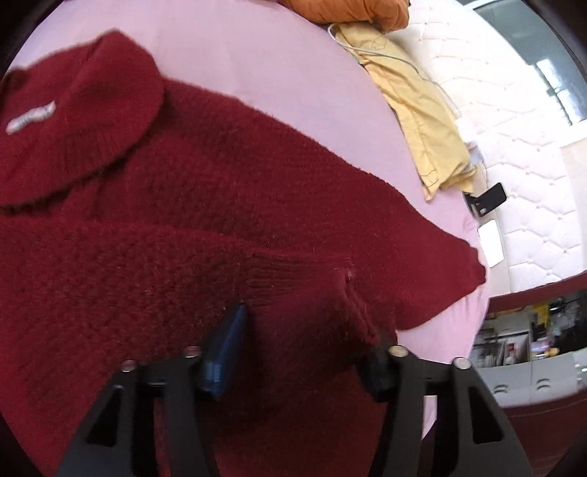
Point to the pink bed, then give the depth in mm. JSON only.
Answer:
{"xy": [279, 77], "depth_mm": 200}

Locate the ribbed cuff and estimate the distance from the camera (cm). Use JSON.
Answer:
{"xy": [294, 290], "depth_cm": 12.4}

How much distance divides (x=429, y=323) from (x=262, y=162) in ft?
0.862

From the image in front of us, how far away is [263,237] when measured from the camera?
0.127 meters

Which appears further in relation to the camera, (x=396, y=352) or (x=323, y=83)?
(x=323, y=83)

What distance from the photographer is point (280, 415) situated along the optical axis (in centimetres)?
10.1

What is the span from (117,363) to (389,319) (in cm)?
17.8

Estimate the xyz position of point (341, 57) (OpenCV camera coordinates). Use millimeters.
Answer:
(103, -411, 346)

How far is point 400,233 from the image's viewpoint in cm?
21.4

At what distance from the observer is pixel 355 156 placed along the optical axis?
0.232 meters

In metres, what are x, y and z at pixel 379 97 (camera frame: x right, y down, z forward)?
(0.187, -0.329, 0.380)

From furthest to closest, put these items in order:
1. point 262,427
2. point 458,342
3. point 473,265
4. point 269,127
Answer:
point 473,265 > point 458,342 > point 269,127 > point 262,427

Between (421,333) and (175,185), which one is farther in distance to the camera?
(421,333)

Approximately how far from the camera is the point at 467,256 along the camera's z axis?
37.4 cm

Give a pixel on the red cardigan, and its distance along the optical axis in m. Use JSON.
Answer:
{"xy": [227, 190], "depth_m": 0.118}

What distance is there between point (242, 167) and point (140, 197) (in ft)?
0.204

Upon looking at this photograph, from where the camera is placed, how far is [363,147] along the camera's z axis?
9.85 inches

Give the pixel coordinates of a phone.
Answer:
[489, 197]

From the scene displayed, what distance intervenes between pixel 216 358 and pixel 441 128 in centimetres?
52.3

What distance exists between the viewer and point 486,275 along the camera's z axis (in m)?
0.466

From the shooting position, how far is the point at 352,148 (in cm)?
23.4
